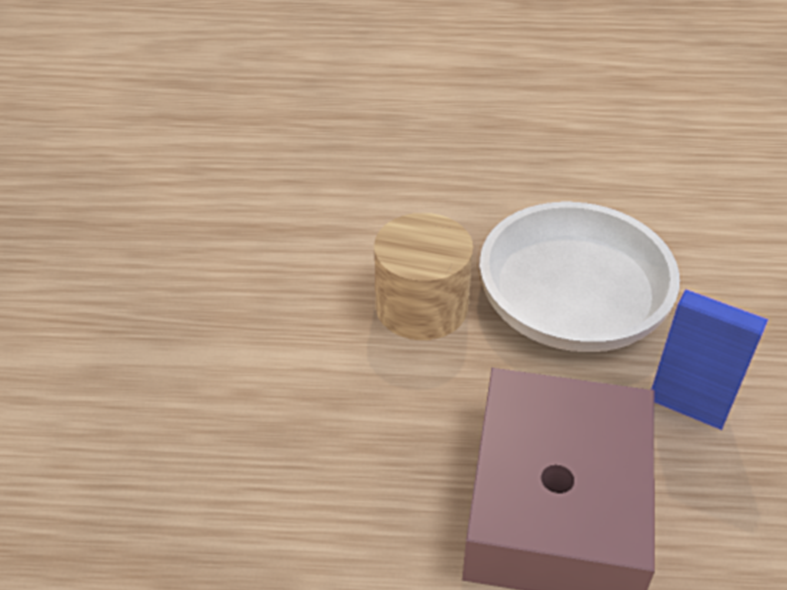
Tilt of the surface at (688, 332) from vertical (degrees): 0
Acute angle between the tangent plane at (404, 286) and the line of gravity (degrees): 0
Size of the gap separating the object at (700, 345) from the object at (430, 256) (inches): 3
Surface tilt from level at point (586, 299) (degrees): 0
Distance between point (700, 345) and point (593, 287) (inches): 3
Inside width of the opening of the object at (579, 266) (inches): 3
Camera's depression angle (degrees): 46
